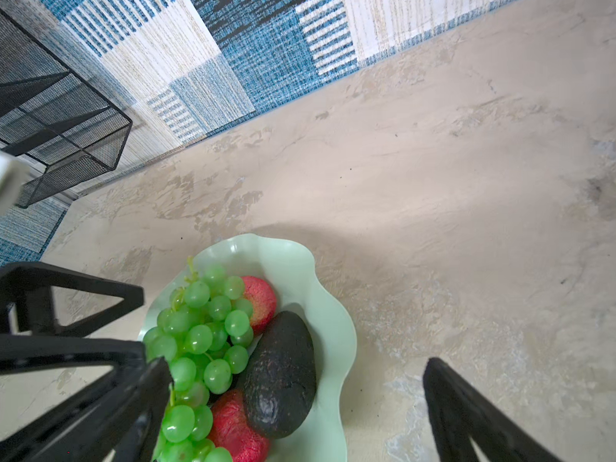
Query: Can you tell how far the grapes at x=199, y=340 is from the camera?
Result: 7.8 inches
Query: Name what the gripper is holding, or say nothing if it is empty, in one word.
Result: Nothing
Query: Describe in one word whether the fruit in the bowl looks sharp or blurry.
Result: Sharp
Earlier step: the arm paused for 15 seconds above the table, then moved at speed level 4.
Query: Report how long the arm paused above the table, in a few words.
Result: 15 seconds
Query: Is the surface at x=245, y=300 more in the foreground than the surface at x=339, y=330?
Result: No
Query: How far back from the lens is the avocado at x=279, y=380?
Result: 7.5 inches
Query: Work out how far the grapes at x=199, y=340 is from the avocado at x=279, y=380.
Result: 2.7 inches
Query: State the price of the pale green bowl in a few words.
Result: Can't tell from the photo
